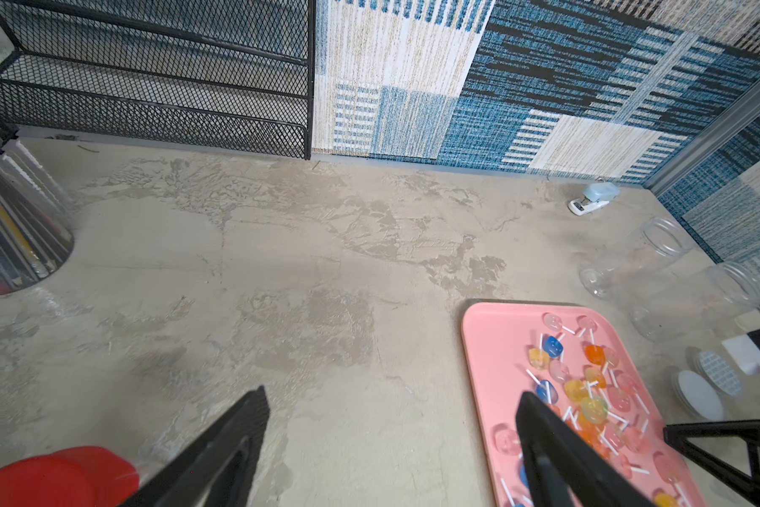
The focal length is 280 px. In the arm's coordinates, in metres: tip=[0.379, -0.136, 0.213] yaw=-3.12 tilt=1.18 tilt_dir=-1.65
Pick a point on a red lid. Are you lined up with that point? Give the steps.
Red lid: at (66, 473)
Where the gripper would land if it went straight down: (340, 465)
Gap right in the picture ≈ -0.135 m
Gap up in the picture ≈ -0.013 m
Picture right, in the arm's axes = (cos(yaw), sin(yaw)) = (cos(-3.12), sin(-3.12)) = (-1.000, -0.022)
Picture up, in the arm's axes = (-sin(yaw), cos(yaw)) = (0.022, -1.000)
Move = gap right × picture right + gap up × picture up = -0.135 × (-1.000, -0.022) + (-0.013) × (0.022, -1.000) = (0.135, 0.016) m
Target = tip + move = (0.379, -0.136) + (0.135, 0.016) = (0.514, -0.120) m
Distance to move = √(0.135² + 0.016²) = 0.136 m
Lined up (within 0.02 m)? 0.136 ≥ 0.02, so no
